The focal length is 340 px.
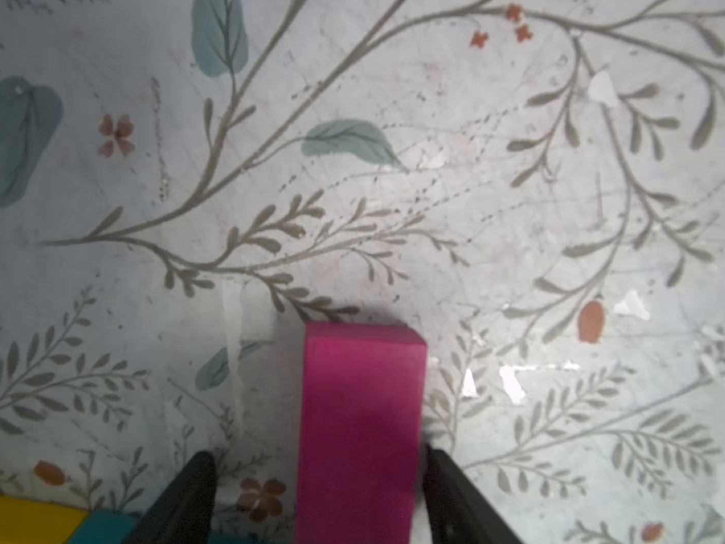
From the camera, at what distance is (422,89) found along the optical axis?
0.090 meters

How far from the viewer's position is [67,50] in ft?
0.259

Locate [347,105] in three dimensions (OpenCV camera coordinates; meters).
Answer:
(-0.004, -0.040, 0.088)

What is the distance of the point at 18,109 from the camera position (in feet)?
0.258

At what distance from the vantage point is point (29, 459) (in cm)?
8.8

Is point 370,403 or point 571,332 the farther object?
point 571,332

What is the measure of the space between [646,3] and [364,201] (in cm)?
8.1

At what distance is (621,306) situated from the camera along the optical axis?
102 mm

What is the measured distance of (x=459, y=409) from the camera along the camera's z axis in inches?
3.95

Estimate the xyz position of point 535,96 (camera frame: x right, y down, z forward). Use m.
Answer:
(0.043, -0.041, 0.094)

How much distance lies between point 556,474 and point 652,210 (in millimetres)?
71

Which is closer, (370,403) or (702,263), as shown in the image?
(370,403)

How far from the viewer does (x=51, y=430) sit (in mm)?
88

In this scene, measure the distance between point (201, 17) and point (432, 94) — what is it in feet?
0.201

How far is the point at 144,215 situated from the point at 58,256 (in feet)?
0.087

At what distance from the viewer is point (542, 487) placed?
0.105 meters

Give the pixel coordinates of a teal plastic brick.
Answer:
(92,541)
